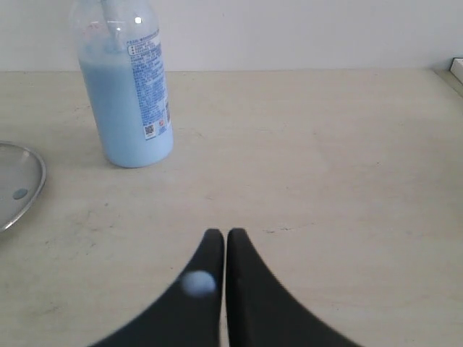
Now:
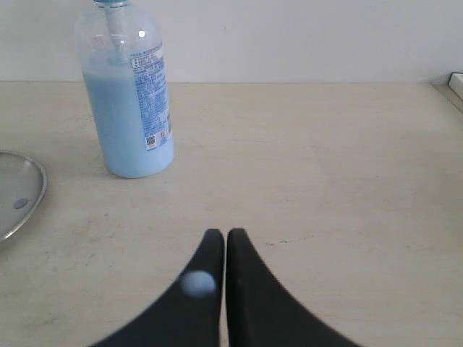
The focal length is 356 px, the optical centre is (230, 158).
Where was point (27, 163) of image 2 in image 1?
[25, 153]
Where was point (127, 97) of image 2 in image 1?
[125, 86]
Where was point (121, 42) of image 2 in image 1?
[118, 29]
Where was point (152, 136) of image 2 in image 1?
[150, 125]
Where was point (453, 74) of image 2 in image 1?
[455, 59]
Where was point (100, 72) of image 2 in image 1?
[97, 60]
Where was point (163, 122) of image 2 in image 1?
[161, 111]
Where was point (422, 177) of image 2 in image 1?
[423, 163]
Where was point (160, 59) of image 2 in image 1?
[158, 46]
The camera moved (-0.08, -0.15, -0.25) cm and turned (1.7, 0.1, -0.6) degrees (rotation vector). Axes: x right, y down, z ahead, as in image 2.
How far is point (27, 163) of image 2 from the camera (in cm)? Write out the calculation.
Same point in image 1: (25, 153)
Lens distortion: small
Without the rotation = (25, 153) rotated by (-1.7, -0.1, 0.6) degrees = (24, 161)
Disparity in x = 24 - 27 = -3 px, too small to triangulate
Estimated depth ≈ 44.2 cm
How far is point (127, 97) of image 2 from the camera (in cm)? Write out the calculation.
Same point in image 1: (125, 86)
Lens distortion: small
Without the rotation = (125, 86) rotated by (-1.7, -0.1, 0.6) degrees = (126, 96)
Disparity in x = 126 - 127 = -1 px, too small to triangulate
Estimated depth ≈ 36.3 cm
